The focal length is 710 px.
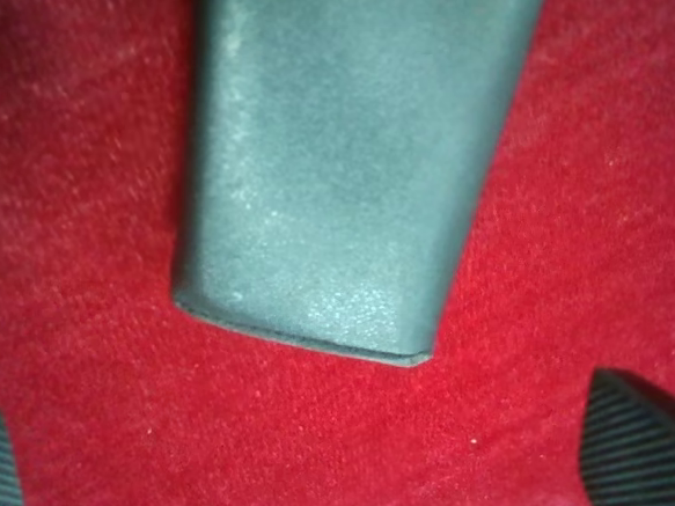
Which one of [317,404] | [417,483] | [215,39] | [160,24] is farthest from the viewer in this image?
[417,483]

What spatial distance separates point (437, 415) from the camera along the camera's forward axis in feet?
0.860

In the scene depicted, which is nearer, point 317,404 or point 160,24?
point 160,24

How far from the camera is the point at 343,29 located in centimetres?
14.2

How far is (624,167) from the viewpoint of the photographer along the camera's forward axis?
0.735 feet

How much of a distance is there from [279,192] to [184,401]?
95 mm

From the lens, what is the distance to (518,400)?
0.271 meters

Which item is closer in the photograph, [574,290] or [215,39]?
[215,39]

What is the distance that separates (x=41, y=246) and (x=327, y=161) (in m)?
0.079

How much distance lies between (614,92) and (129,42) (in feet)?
0.441

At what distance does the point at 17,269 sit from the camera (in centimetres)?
18.3

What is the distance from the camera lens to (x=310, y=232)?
163mm

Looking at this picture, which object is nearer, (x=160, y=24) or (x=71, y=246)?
(x=160, y=24)

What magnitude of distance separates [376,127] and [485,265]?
0.091 metres

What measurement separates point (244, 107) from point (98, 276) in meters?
0.072

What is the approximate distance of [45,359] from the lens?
0.200 metres

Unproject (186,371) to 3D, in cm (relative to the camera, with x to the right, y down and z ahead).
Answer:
(-4.6, 3.6, 21.7)

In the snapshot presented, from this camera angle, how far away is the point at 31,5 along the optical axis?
0.152 m

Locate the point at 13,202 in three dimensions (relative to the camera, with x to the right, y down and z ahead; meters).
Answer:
(-0.077, -0.012, 0.173)

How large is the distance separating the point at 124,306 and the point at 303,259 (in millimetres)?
61

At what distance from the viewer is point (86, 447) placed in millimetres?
221

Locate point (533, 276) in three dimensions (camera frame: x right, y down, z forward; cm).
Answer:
(6.6, 0.8, 23.8)

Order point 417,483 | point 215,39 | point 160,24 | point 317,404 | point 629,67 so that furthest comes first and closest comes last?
1. point 417,483
2. point 317,404
3. point 629,67
4. point 160,24
5. point 215,39
